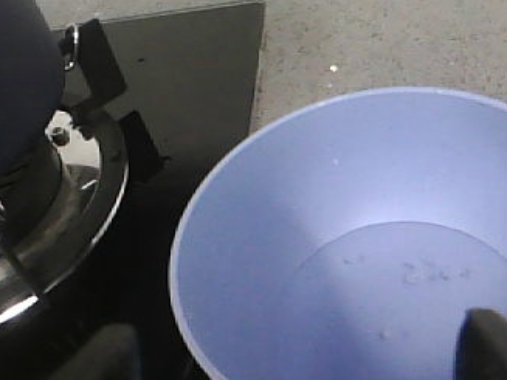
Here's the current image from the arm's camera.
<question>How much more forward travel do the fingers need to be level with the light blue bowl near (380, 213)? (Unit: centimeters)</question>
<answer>The approach-axis offset between the TCP and the light blue bowl near (380, 213) is 21.1cm.</answer>
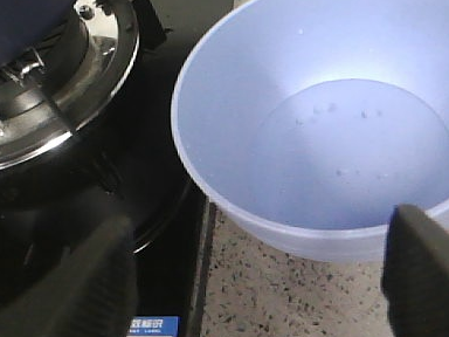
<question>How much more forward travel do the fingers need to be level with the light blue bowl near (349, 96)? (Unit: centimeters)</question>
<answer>The approach-axis offset between the TCP and the light blue bowl near (349, 96) is 20.3cm.</answer>
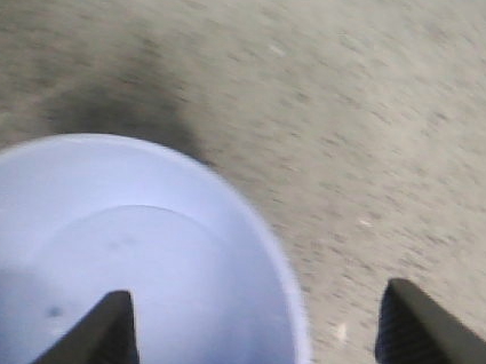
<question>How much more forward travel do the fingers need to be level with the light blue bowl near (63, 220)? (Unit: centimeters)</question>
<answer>The approach-axis offset between the TCP and the light blue bowl near (63, 220) is 12.7cm.</answer>
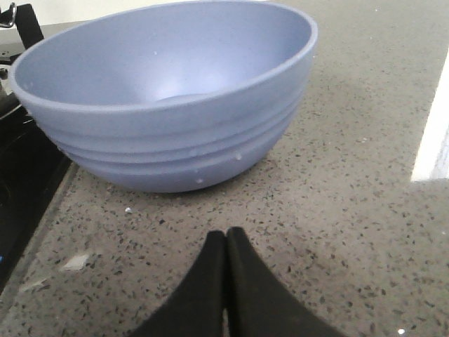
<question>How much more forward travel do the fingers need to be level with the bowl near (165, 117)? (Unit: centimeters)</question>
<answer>The approach-axis offset between the TCP and the bowl near (165, 117) is 1.9cm.</answer>
